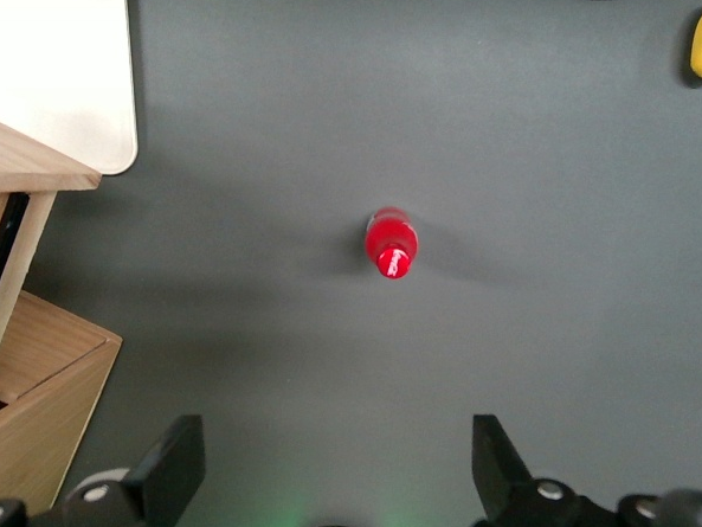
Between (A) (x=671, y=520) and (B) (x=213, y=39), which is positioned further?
(B) (x=213, y=39)

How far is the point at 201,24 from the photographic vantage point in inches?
20.29

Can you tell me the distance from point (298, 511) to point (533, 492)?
0.662 m

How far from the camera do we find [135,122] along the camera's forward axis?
1.785ft

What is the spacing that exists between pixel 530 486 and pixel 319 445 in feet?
1.919

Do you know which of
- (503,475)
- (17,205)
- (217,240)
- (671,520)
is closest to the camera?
(671,520)

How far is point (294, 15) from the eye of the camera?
1.672ft

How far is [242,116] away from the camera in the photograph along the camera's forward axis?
53.8 cm

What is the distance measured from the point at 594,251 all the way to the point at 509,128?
0.188 m

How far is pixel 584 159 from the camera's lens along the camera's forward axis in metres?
0.532

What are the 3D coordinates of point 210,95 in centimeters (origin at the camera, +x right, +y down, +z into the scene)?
(-16.4, -19.6, 53.4)

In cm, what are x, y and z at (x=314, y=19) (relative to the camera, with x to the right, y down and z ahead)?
(-4.1, -27.3, 50.9)

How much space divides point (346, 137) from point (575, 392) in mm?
451

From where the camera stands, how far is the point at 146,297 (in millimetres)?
597

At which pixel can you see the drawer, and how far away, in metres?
(14, 160), 0.324 metres

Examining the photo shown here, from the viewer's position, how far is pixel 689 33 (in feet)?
1.628

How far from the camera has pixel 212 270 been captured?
584 mm

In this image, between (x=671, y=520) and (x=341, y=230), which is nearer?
(x=671, y=520)
